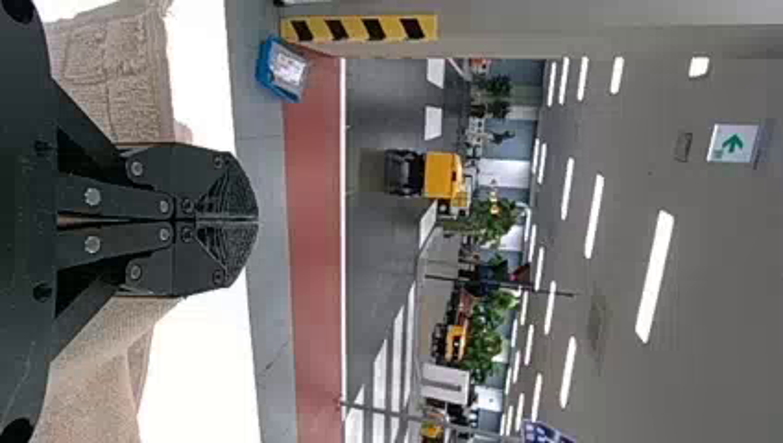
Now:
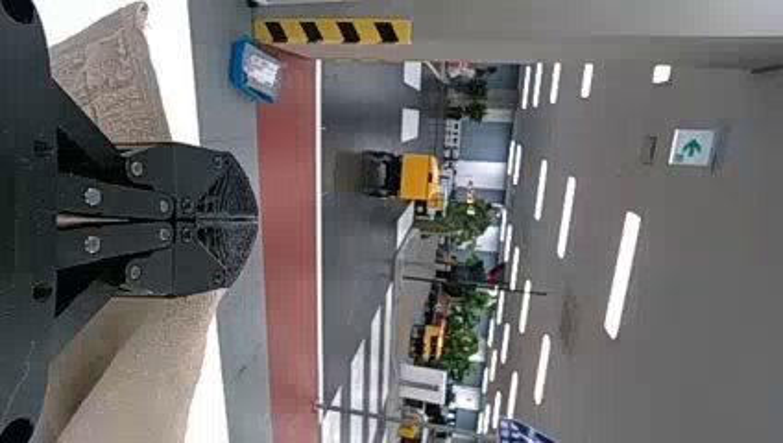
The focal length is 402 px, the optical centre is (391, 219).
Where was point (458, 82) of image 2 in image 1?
[481, 79]
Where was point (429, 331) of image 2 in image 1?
[451, 331]
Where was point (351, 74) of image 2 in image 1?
[375, 72]
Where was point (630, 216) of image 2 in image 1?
[663, 216]
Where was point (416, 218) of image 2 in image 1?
[439, 217]
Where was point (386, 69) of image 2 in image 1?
[410, 66]
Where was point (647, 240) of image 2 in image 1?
[680, 240]
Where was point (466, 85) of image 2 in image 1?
[489, 82]
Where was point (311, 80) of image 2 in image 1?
[335, 78]
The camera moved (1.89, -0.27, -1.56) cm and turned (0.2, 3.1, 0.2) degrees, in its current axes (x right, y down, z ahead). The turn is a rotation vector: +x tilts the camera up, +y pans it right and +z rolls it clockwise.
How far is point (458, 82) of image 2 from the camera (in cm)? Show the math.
Match in image 1: (481, 79)
Lens distortion: small
Without the rotation = (481, 79) rotated by (-0.2, -3.1, -0.2) degrees = (458, 82)
Parallax in x = 458 - 458 = 0 px, too small to triangulate
Depth by eye ≈ 1369.3 cm
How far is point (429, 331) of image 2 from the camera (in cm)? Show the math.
Match in image 1: (451, 331)
Lens distortion: small
Without the rotation = (451, 331) rotated by (-0.2, -3.1, -0.2) degrees = (429, 332)
Parallax in y = 332 - 331 = 1 px, too small to triangulate
Depth by eye ≈ 898.2 cm
